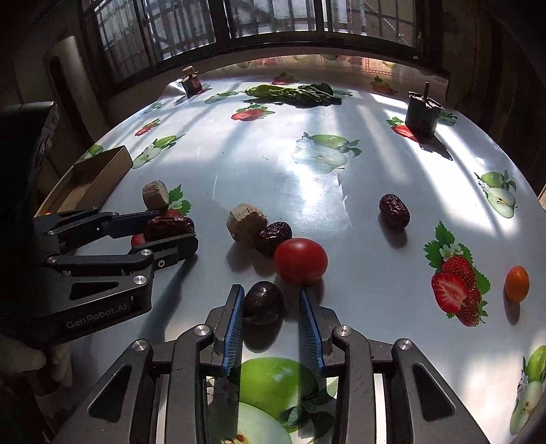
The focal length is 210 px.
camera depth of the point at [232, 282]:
13.6 cm
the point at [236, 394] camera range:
9.2 cm
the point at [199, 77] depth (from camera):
53.6 cm
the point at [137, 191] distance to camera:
21.8 cm
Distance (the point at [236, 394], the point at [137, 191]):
24.0 cm
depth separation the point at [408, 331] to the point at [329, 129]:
14.8 cm
